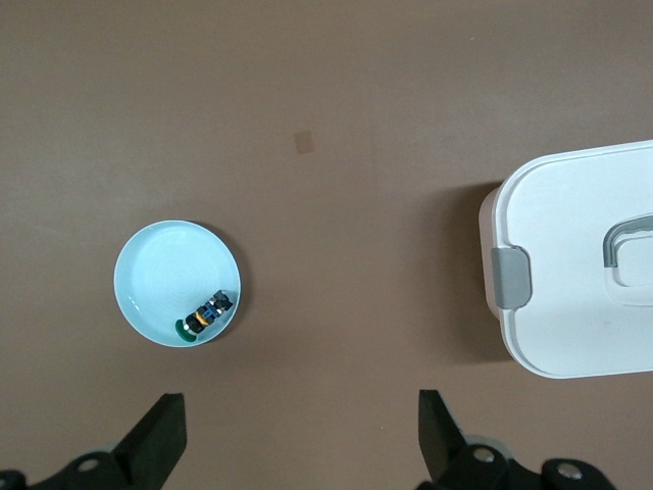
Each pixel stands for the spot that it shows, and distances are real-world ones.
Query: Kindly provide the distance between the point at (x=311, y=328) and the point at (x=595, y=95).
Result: 19.9 inches
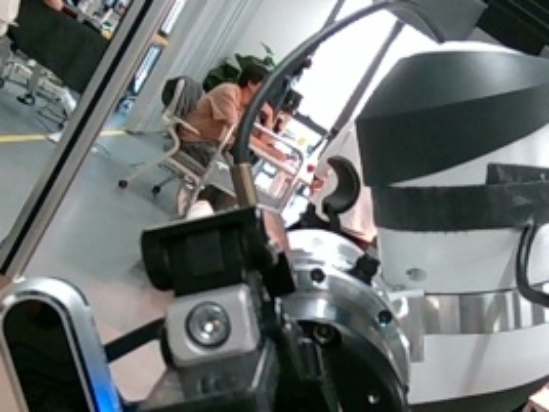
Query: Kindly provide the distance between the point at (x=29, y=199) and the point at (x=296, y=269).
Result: 45.5 inches
